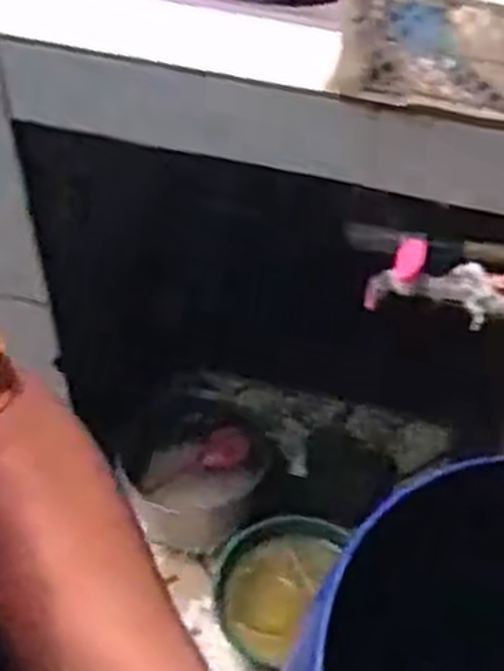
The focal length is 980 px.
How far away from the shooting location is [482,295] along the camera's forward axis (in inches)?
38.60

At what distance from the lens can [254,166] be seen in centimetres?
105.2

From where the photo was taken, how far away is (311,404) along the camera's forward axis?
183.1cm

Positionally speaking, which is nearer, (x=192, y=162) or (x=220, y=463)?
(x=192, y=162)

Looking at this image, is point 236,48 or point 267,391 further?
point 267,391

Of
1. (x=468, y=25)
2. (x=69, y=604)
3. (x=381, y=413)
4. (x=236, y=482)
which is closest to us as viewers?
(x=69, y=604)

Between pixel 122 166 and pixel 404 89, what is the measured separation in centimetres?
34.0

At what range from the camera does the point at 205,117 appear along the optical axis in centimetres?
102.2

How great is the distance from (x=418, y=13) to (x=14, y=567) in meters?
0.650

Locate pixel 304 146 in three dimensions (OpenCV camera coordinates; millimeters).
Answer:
(54, -197, 1013)

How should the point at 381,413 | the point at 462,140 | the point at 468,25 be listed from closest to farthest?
1. the point at 468,25
2. the point at 462,140
3. the point at 381,413

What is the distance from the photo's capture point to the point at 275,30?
1009mm

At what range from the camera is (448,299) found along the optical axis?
988 mm

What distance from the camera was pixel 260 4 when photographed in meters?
1.059

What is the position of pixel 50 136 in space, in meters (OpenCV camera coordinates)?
(-0.219, -0.218, 1.093)

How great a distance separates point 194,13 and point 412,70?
26.1cm

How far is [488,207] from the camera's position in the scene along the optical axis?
1005mm

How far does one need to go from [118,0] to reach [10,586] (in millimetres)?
796

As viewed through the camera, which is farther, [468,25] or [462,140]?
[462,140]

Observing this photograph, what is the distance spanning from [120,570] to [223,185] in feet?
2.398

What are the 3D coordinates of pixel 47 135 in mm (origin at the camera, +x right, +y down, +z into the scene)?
(-222, -220, 1095)

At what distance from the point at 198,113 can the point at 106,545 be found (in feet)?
2.237

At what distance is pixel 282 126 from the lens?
100.4cm
